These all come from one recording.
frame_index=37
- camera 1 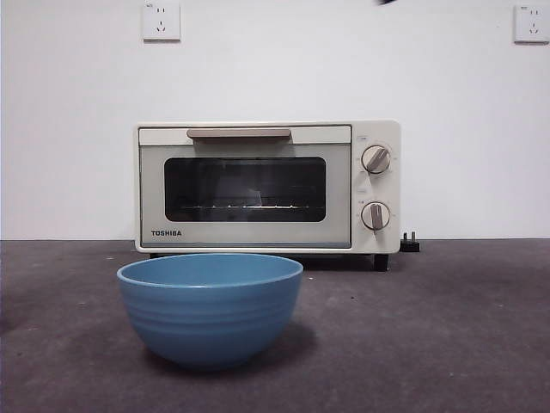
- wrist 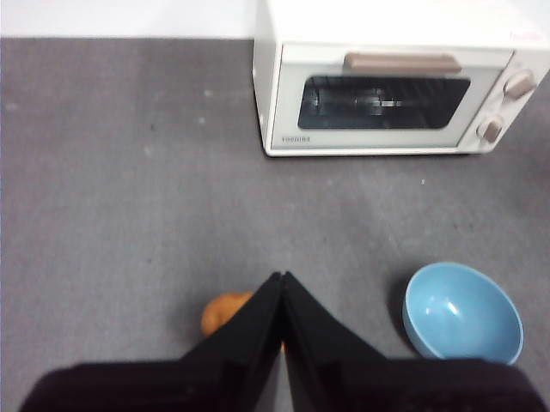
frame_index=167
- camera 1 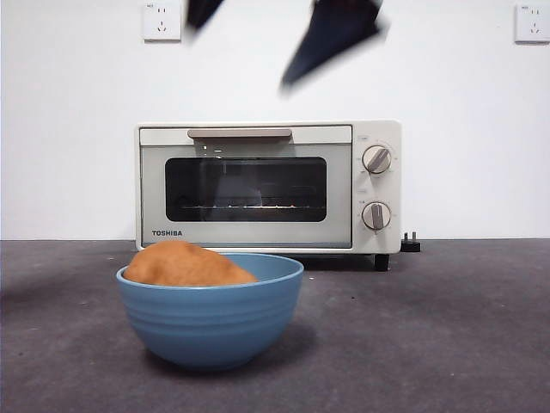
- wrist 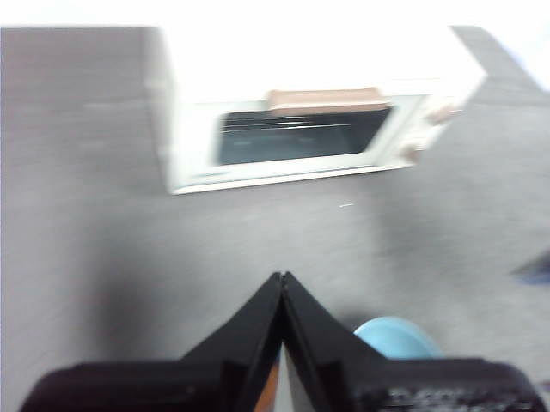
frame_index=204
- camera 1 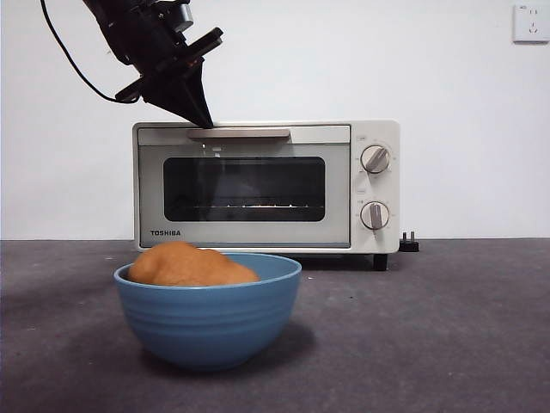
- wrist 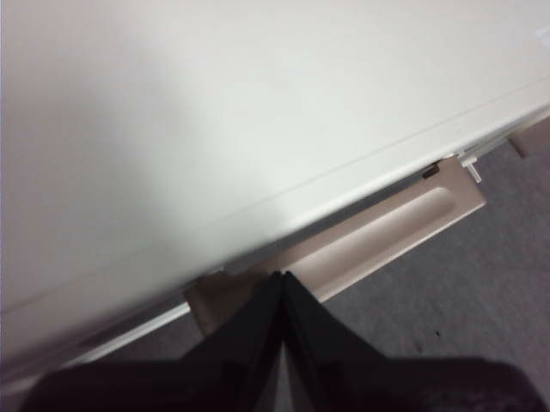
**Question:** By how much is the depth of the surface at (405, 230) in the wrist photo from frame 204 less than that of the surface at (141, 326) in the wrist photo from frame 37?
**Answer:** 9.8 inches

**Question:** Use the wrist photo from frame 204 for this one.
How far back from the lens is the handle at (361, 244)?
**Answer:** 6.0 inches

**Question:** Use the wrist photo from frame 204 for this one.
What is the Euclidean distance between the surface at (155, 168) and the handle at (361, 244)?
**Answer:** 3.2 inches

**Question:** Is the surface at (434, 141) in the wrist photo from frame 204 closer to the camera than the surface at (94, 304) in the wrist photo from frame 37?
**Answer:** yes

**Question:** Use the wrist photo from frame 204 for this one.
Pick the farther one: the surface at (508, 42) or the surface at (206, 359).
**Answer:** the surface at (508, 42)

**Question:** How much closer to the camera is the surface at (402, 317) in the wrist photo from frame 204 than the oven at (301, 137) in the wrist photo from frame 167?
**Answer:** 4.9 inches

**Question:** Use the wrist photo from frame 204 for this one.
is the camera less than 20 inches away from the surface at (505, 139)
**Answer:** yes

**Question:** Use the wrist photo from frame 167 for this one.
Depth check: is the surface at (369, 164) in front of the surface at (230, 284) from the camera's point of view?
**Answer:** no

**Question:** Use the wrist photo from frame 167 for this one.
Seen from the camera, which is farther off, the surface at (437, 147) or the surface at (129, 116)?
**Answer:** the surface at (437, 147)

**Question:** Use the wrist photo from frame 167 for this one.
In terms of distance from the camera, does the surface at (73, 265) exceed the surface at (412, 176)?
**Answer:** no

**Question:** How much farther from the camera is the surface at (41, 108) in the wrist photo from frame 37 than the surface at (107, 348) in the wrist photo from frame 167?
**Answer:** 8.1 inches

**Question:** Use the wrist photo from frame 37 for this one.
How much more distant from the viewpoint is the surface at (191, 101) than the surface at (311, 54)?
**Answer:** 8.4 inches

